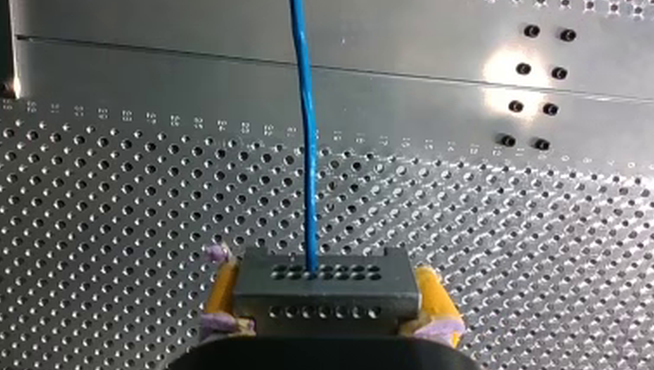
depth of point 635,82 around 0.443 m
Report the depth value at point 507,116. around 0.449 m
Which of point 637,287 or point 33,64 is the shorter distance from the camera? point 33,64
Tell me the distance from the viewpoint to point 19,177. around 0.454 m
